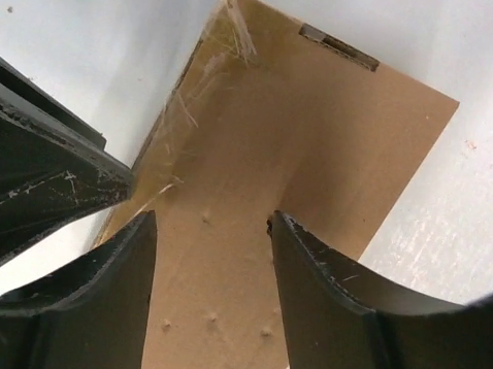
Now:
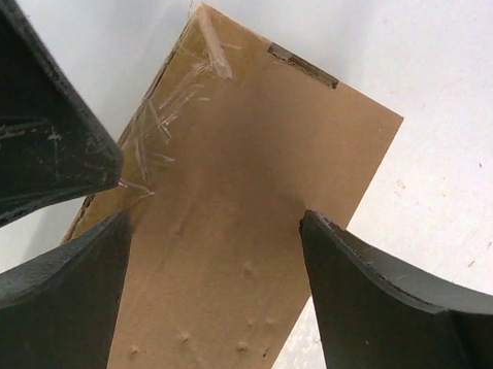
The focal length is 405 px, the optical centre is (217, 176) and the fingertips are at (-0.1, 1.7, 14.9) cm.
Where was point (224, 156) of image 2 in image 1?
[250, 146]
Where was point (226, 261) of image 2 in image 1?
[252, 249]
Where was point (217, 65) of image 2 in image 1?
[243, 51]
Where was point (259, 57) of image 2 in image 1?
[289, 40]
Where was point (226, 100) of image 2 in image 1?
[253, 88]
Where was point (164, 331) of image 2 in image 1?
[193, 310]
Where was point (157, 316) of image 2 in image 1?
[187, 296]
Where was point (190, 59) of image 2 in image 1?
[216, 46]
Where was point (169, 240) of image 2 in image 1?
[198, 227]
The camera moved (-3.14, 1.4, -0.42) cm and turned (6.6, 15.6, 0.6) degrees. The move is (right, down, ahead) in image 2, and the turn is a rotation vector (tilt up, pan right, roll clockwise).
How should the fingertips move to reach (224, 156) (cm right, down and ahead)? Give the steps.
Match in image 1: (250, 146)
Lens distortion: small
With the camera's turn undone = (250, 146) rotated by (-6.6, -15.6, -0.6) degrees = (139, 193)
Parallax in x = 139 − 224 = -85 px
Pixels from centre = 139 − 217 = -78 px
Depth = (focal length × move right − pixels from centre × move ahead) / parallax = (405 × (-3.14) − (-78) × (-0.42)) / (-85) = (-1271.7 − 32.76) / (-85) = -1304.46 / (-85) = 15.3 cm
Right of the camera = (x − centre x) × depth / focal length = (224 − 217) × 15.3 / 405 = 0.3 cm
Down from the camera = (y − centre y) × depth / focal length = (156 − 176) × 15.3 / 405 = -0.8 cm
From the fingertips = (right, down, depth) − fingertips = (0.3, -0.8, 15.3) − (-0.1, 1.7, 14.9) = (0.4, -2.5, 0.4) cm
Is that point where the fingertips would close? no
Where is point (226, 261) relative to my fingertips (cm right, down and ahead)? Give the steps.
Match in image 1: (252, 249)
Lens distortion: small
With the camera's turn undone = (252, 249) rotated by (-6.6, -15.6, -0.6) degrees = (141, 300)
Parallax in x = 141 − 226 = -85 px
Pixels from centre = 141 − 217 = -76 px
Depth = (focal length × move right − pixels from centre × move ahead) / parallax = (405 × (-3.14) − (-76) × (-0.42)) / (-85) = (-1271.7 − 31.92) / (-85) = -1303.62 / (-85) = 15.3 cm
Right of the camera = (x − centre x) × depth / focal length = (226 − 217) × 15.3 / 405 = 0.3 cm
Down from the camera = (y − centre y) × depth / focal length = (261 − 176) × 15.3 / 405 = 3.2 cm
From the fingertips = (right, down, depth) − fingertips = (0.3, 3.2, 15.3) − (-0.1, 1.7, 14.9) = (0.4, 1.5, 0.4) cm
Is that point where the fingertips would close? maybe
